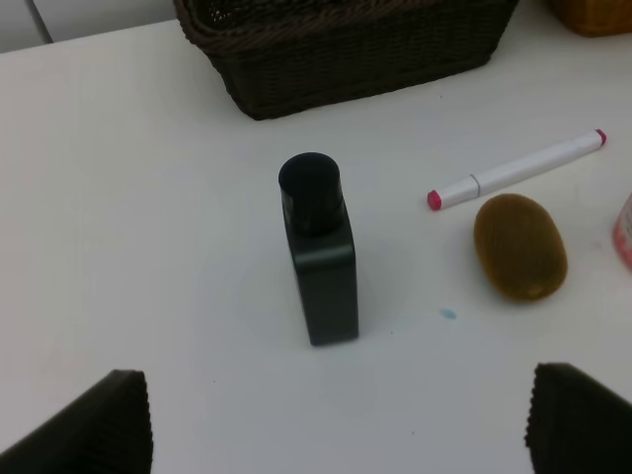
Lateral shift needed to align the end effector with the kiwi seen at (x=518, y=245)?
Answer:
12.8 centimeters right.
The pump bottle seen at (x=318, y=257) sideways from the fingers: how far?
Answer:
0.4 centimeters left.
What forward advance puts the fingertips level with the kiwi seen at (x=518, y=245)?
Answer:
26.0 centimeters.
